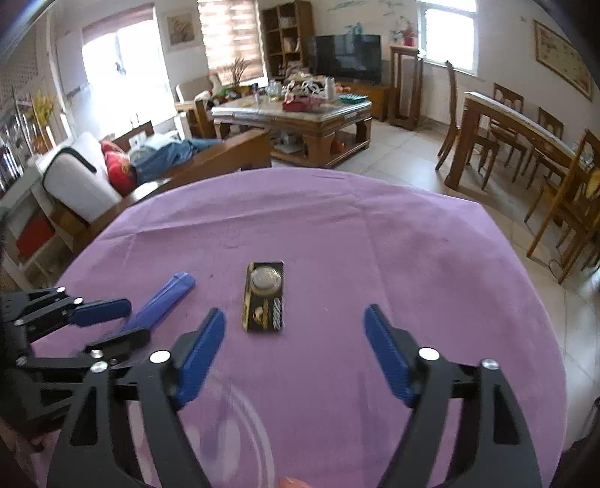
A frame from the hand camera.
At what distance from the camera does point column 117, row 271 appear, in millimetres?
Approx. 193 mm.
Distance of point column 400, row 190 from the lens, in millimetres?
Approx. 224 mm.
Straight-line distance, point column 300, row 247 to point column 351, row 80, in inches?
Approx. 130.9 in.
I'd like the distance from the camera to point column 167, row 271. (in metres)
Approx. 0.189 m.
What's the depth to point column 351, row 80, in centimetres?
Approx. 245.4 cm.
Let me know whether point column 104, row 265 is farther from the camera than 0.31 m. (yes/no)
No.
